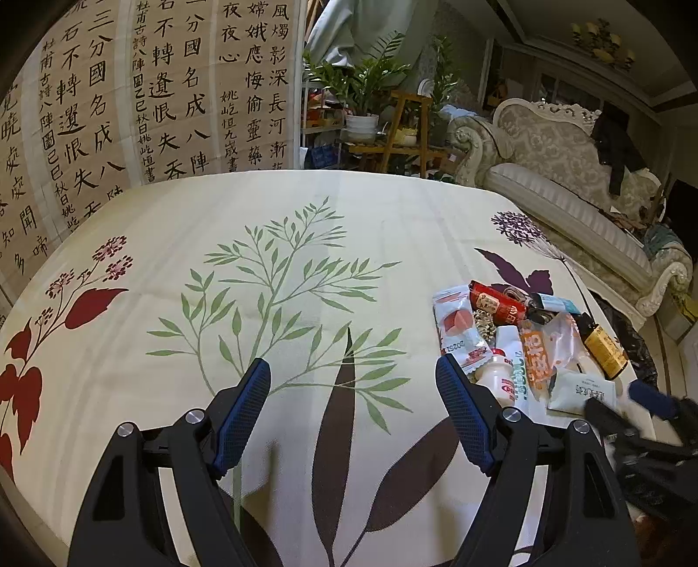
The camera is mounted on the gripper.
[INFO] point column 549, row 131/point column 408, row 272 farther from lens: point column 549, row 131
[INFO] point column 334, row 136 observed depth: 128.0 cm
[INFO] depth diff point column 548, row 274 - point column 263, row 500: 15.5 cm
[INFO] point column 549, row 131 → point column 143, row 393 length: 240.1 cm
